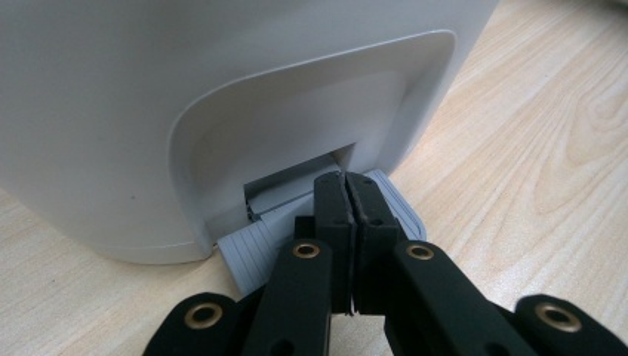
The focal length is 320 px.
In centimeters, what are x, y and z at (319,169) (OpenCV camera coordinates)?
(0.2, -0.3, 11.1)

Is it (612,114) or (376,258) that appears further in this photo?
(612,114)

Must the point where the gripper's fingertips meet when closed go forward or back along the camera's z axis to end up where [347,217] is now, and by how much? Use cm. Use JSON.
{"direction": "back", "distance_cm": 3.4}

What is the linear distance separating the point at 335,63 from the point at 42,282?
0.386ft

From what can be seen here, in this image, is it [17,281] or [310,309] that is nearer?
[310,309]

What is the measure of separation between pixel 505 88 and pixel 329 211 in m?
0.168

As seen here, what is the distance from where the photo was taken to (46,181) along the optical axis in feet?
0.211

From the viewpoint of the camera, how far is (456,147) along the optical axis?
15.8 centimetres

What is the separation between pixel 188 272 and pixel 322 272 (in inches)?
2.65

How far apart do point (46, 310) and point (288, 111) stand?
0.327 ft

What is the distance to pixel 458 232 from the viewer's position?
0.130 metres

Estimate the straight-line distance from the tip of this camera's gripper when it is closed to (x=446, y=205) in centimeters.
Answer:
5.2

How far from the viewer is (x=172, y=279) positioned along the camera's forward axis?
4.30 inches

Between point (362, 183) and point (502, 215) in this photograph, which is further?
point (502, 215)

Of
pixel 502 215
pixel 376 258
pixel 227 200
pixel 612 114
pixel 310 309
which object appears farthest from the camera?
pixel 612 114

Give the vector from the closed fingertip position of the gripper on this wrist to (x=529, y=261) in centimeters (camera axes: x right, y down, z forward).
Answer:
(7.4, 2.5, 1.1)

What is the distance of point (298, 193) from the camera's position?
4.01 inches

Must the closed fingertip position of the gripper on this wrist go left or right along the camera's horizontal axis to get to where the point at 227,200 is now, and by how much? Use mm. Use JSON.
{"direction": "left", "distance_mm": 36}

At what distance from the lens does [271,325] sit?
0.050 metres

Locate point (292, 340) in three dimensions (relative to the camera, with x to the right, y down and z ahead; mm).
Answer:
(-3, 24, 47)

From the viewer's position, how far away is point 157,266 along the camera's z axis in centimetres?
11.1

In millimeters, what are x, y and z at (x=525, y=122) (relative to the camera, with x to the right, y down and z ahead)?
(115, -30, 174)

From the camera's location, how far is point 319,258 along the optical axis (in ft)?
0.220

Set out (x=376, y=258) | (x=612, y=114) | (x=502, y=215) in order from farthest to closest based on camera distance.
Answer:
(x=612, y=114) > (x=502, y=215) > (x=376, y=258)

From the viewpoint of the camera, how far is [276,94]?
6.9 centimetres

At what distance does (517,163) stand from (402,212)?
0.092 metres

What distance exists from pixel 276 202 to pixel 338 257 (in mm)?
30
